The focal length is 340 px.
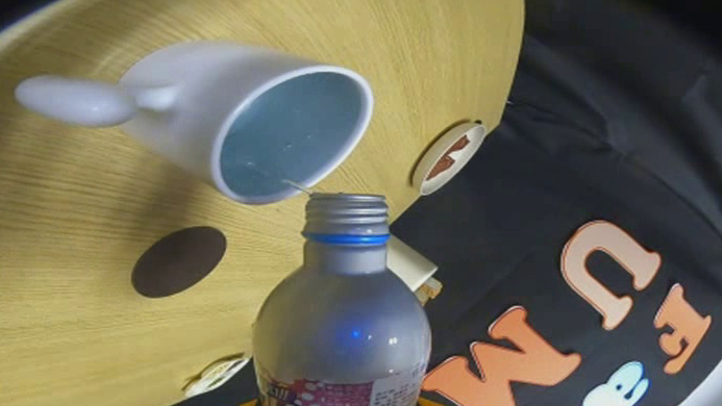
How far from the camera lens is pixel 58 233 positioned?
149 millimetres

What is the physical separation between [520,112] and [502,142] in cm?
15.1

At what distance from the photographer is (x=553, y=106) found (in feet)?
2.790

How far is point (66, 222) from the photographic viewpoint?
0.151 m

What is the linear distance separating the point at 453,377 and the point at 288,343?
30.64 inches

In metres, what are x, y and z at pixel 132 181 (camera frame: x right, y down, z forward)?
(-0.149, -0.026, 0.187)

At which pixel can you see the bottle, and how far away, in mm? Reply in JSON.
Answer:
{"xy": [342, 354], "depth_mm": 90}

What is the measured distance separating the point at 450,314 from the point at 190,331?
0.619 m

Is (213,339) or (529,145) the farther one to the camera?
(529,145)

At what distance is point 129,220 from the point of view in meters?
0.201

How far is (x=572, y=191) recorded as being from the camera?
2.717ft

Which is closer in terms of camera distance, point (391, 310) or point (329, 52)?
point (391, 310)

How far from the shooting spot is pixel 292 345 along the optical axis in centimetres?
9.3

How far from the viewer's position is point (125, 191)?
0.185 m

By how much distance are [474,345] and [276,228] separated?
2.050 feet

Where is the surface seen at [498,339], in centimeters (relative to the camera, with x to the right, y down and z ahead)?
(35.2, 36.4, 71.3)

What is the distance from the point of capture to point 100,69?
120 mm

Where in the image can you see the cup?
(235, 120)

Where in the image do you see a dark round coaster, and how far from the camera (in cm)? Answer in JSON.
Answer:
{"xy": [179, 260], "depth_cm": 26.9}

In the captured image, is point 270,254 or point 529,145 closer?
point 270,254
